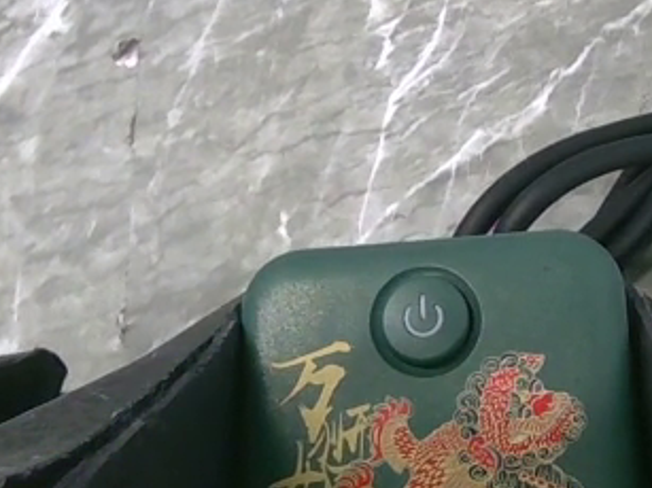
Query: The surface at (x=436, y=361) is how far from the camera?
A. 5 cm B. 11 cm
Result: B
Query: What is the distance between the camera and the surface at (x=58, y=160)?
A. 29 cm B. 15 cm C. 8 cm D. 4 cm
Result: A
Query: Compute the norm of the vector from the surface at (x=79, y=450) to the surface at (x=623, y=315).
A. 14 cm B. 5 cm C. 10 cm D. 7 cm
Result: D
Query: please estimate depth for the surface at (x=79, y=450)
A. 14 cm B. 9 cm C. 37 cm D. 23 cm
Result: B
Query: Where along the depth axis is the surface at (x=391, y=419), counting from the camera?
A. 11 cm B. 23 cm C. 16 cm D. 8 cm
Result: A
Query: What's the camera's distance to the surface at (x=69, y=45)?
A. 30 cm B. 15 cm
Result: A
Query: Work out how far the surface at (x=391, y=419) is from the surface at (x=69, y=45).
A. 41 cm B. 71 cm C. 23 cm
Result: C
